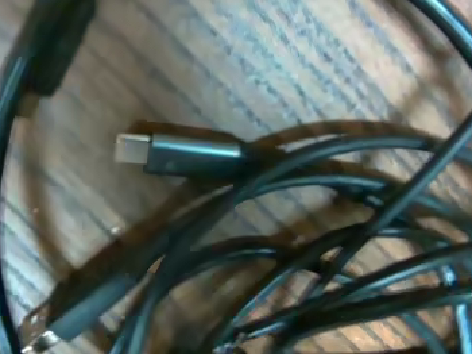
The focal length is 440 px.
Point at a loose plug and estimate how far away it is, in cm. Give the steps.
Position in the image: (184, 150)
Edge pixels: (115, 152), (250, 161)
Span in pixels = √((250 - 115)² + (161 - 152)²) = 135 px
Physical span ≈ 3.2 cm
Distance = focal length · physical span / span in pixels = 440 · 3.2 / 135 = 10.4 cm
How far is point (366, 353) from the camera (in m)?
0.144
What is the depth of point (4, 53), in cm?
9.4
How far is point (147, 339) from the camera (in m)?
0.125
